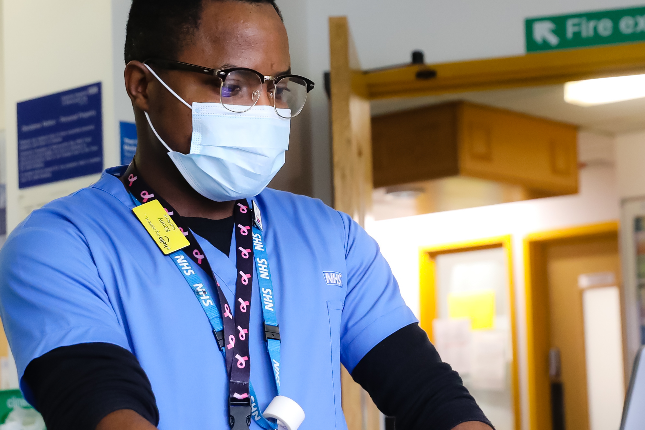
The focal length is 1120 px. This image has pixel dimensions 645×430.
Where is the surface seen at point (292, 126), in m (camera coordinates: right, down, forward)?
(-0.10, -0.29, 3.76)

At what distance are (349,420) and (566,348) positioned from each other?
452cm

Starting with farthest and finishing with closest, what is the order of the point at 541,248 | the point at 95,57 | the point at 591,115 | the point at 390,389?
the point at 541,248
the point at 591,115
the point at 95,57
the point at 390,389

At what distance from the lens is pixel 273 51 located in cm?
134

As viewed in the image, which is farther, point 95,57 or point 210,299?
point 95,57

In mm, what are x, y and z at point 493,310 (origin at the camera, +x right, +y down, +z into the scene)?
(1177, 658, 7602)

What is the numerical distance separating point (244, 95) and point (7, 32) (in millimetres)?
1995

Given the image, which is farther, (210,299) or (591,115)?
(591,115)

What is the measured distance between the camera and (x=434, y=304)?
798 cm

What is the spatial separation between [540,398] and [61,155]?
4965 millimetres

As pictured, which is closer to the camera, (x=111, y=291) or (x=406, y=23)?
(x=111, y=291)

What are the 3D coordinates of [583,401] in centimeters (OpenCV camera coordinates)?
(171, 122, 715)

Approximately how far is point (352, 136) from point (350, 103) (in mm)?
99

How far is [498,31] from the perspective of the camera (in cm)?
362

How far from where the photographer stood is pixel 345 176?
10.1 feet

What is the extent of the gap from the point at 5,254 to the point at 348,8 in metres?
2.76

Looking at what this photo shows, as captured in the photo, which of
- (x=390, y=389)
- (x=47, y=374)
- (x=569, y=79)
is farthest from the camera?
(x=569, y=79)

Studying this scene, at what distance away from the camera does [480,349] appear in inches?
300

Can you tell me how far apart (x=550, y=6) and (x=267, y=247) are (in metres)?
2.47

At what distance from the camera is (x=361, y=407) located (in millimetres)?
3112

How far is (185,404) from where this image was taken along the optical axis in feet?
3.84

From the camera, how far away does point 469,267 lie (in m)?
7.84

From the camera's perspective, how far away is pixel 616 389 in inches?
278
